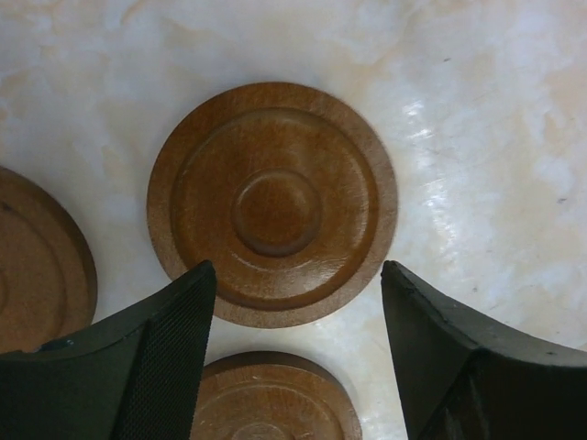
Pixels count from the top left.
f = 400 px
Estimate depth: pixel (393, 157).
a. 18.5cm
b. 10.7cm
a
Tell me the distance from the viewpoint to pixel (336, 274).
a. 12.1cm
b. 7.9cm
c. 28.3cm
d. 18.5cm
d
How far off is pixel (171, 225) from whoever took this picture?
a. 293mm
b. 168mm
b
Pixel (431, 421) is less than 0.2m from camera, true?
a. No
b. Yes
b
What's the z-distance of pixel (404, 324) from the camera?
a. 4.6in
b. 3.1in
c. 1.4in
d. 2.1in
a
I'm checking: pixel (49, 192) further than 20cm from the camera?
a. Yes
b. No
b
